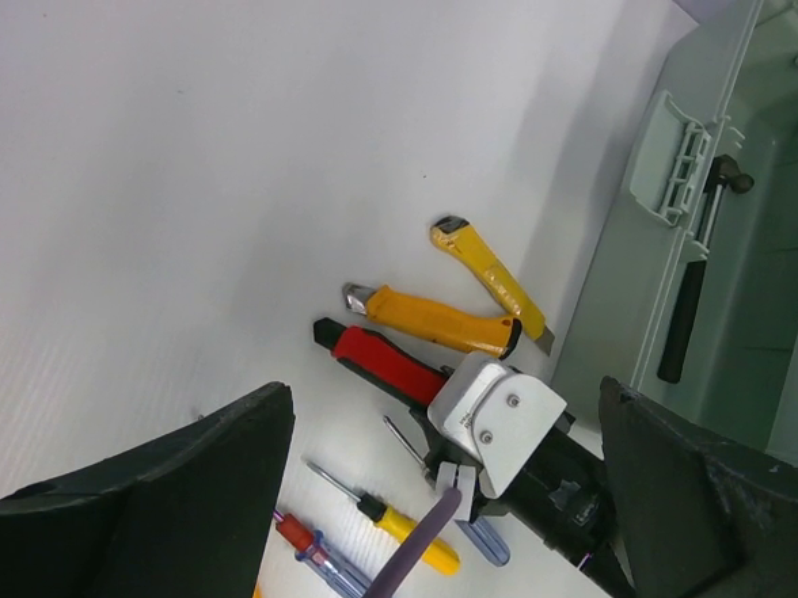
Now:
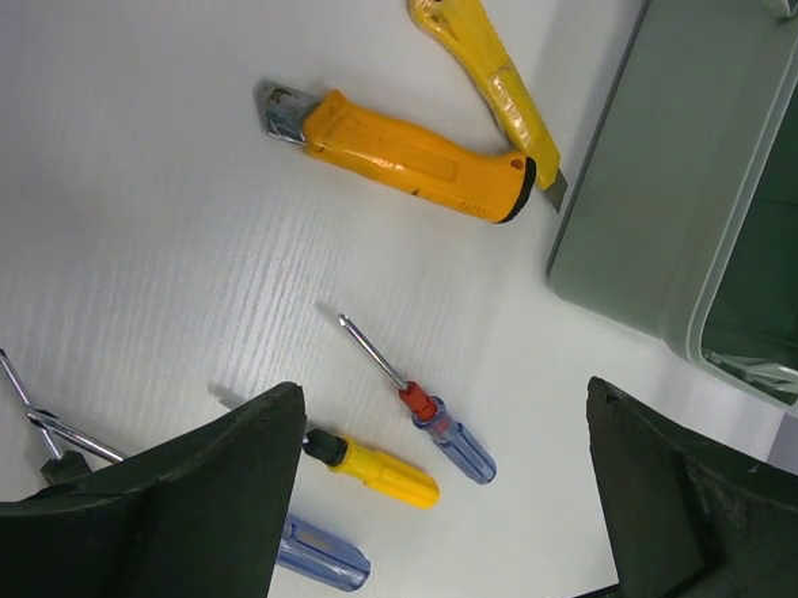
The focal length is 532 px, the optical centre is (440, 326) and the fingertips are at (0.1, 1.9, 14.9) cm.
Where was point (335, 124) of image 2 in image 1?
[383, 302]
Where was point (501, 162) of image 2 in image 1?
[494, 321]
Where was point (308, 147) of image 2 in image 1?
[368, 315]
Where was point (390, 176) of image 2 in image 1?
[417, 331]
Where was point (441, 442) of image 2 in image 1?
[461, 520]
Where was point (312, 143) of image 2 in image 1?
[370, 313]
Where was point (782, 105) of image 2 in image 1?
[669, 276]
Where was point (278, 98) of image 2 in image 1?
[353, 290]
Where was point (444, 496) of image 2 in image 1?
[464, 568]
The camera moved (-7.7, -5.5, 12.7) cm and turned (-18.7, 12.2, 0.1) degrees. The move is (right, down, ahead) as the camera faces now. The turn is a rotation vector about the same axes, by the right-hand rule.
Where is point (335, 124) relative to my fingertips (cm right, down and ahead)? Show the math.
In image 1: (383, 302)
Lens distortion: small
Without the rotation = (383, 302) rotated by (18.7, -12.2, -0.1) degrees = (254, 112)
Parallax in x = 254 - 335 = -81 px
Pixels from centre = 254 - 440 = -186 px
Depth = (focal length × move right - pixels from centre × move ahead) / parallax = (532 × (-7.7) - (-186) × 12.7) / (-81) = (-4096.4 - (-2362.2)) / (-81) = -1734.2 / (-81) = 21.4 cm
Right of the camera = (x - centre x) × depth / focal length = (335 - 440) × 21.4 / 532 = -4.2 cm
Down from the camera = (y - centre y) × depth / focal length = (124 - 326) × 21.4 / 532 = -8.1 cm
Offset = (right, down, depth) - fingertips = (-4.2, -8.1, 21.4) - (0.1, 1.9, 14.9) = (-4.3, -10.0, 6.5) cm
Would closing now pinch that exact spot? no
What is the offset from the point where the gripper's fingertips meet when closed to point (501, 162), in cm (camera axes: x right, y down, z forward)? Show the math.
In image 1: (494, 321)
Lens distortion: small
Without the rotation = (494, 321) rotated by (18.7, -12.2, -0.1) degrees = (379, 140)
Parallax in x = 379 - 501 = -122 px
Pixels from centre = 379 - 440 = -61 px
Depth = (focal length × move right - pixels from centre × move ahead) / parallax = (532 × (-7.7) - (-61) × 12.7) / (-122) = (-4096.4 - (-774.7)) / (-122) = -3321.7 / (-122) = 27.2 cm
Right of the camera = (x - centre x) × depth / focal length = (501 - 440) × 27.2 / 532 = 3.1 cm
Down from the camera = (y - centre y) × depth / focal length = (162 - 326) × 27.2 / 532 = -8.4 cm
Offset = (right, down, depth) - fingertips = (3.1, -8.4, 27.2) - (0.1, 1.9, 14.9) = (3.0, -10.3, 12.3) cm
Would closing now pinch that exact spot? no
